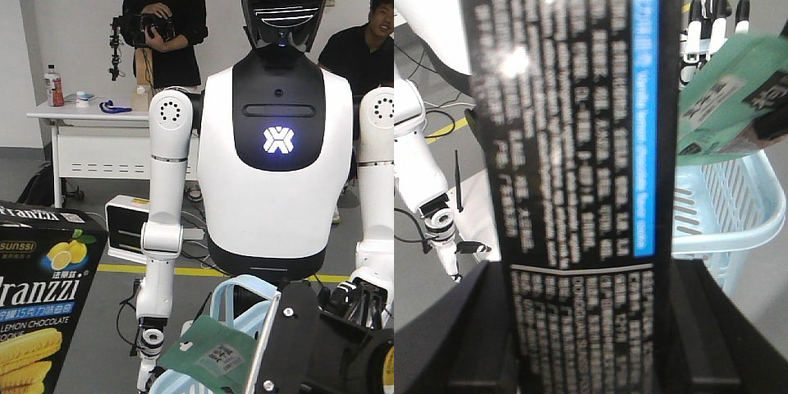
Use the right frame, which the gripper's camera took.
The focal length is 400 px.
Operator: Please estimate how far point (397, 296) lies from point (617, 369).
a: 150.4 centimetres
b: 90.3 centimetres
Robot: a
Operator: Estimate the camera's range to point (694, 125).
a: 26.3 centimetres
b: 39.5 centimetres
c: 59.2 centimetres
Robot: a
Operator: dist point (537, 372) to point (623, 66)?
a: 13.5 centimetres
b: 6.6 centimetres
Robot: b
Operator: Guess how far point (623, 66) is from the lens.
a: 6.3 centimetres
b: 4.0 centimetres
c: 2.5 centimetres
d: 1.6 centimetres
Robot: a
